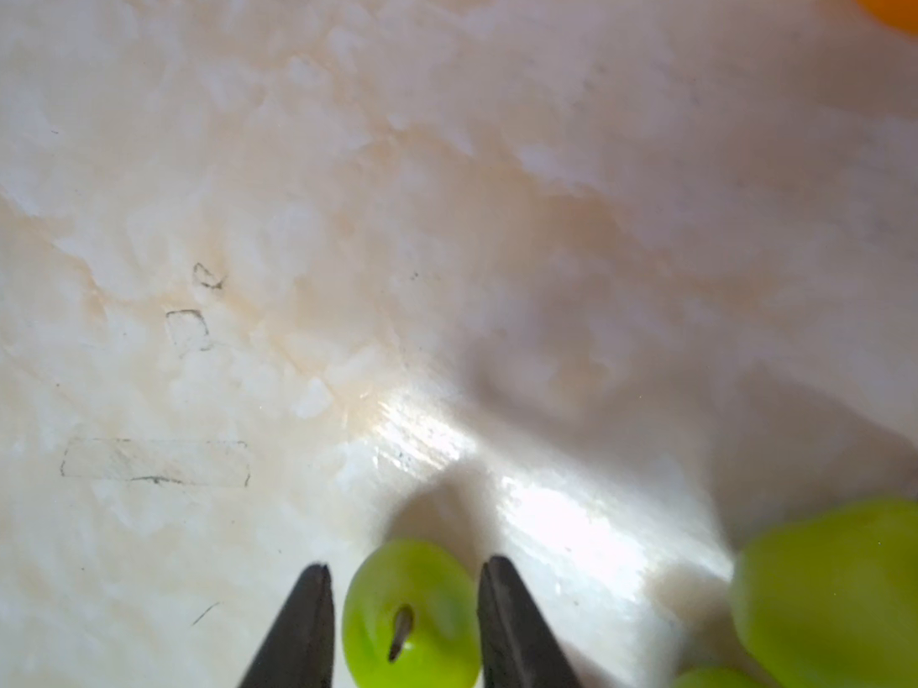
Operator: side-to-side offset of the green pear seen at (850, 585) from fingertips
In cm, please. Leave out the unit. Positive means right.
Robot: +6.7
